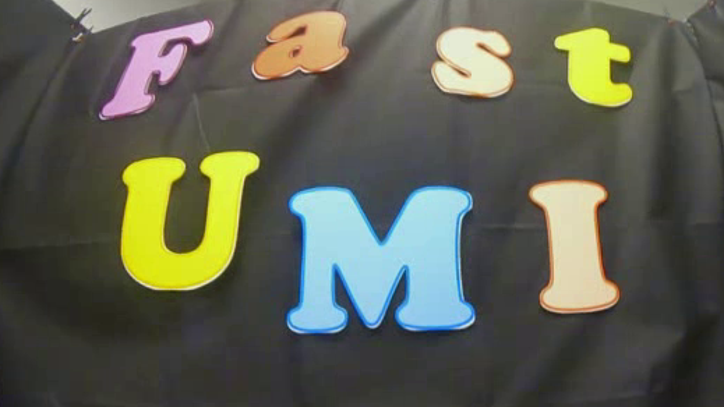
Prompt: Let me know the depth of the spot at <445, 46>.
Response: 99.6 centimeters

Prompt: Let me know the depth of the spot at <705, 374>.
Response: 61.9 centimeters

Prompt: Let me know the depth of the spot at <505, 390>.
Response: 73.0 centimeters

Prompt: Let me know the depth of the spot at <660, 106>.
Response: 90.4 centimeters

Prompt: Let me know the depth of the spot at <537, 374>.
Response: 73.0 centimeters

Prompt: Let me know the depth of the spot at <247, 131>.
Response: 95.1 centimeters

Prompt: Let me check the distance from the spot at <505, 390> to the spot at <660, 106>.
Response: 83.4 centimeters

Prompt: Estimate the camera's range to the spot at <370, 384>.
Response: 77.9 centimeters

